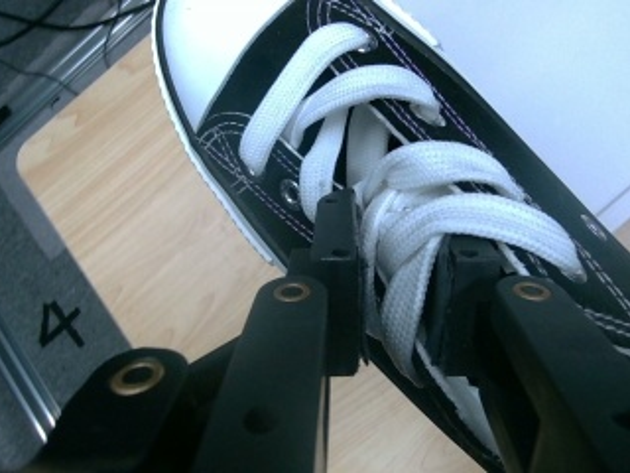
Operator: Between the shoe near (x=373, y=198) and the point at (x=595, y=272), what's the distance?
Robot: 5.9 centimeters
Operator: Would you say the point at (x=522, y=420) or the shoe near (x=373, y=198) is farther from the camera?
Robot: The shoe near (x=373, y=198)
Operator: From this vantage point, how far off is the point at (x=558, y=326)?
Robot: 6.4 centimeters
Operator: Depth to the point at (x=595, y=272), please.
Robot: 9.6 centimeters
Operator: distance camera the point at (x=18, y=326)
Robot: 122.8 centimeters
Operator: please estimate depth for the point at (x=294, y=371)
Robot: 6.1 centimeters
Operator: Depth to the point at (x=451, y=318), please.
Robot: 8.5 centimeters
